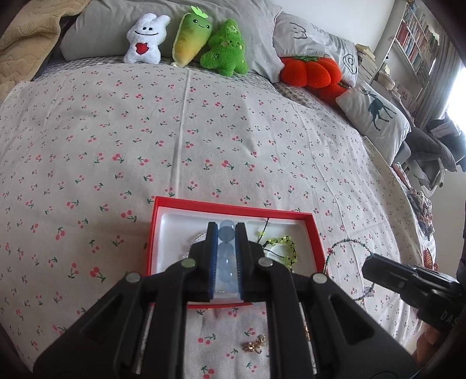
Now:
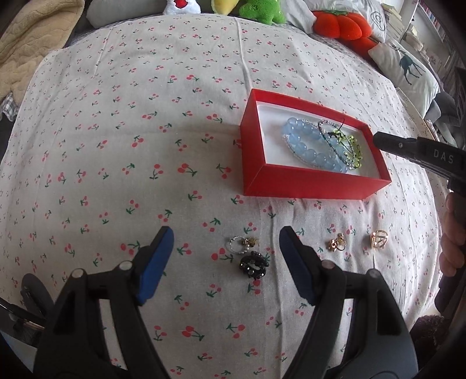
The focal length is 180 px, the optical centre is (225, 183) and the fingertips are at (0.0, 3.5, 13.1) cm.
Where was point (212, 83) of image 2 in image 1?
[135, 167]
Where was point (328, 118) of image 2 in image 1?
[255, 217]
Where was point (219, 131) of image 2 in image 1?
[131, 232]
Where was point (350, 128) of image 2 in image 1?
[287, 222]
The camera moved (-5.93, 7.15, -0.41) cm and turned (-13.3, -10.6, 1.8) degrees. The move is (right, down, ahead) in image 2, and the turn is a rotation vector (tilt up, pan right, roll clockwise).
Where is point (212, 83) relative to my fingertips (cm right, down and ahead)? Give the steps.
Same point in image 1: (135, 167)
Lens distortion: too large to triangulate
Estimated depth ≈ 22.4 cm
Right of the camera ≈ -1.8 cm
Down from the camera ≈ -14.0 cm
From the fingertips = (right, down, depth) − fingertips = (-1.8, -14.0, 22.4) − (0.0, 3.5, 13.1) = (-1.8, -17.5, 9.3) cm
Between the fingers? no
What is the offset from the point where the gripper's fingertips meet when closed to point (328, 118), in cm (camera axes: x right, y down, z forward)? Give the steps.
Same point in image 1: (255, 217)
Lens distortion: too large to triangulate
Estimated depth ≈ 18.5 cm
Right of the camera ≈ 12.8 cm
Down from the camera ≈ -8.1 cm
From the fingertips = (right, down, depth) − fingertips = (12.8, -8.1, 18.5) − (0.0, 3.5, 13.1) = (12.8, -11.6, 5.4) cm
Between the fingers? no
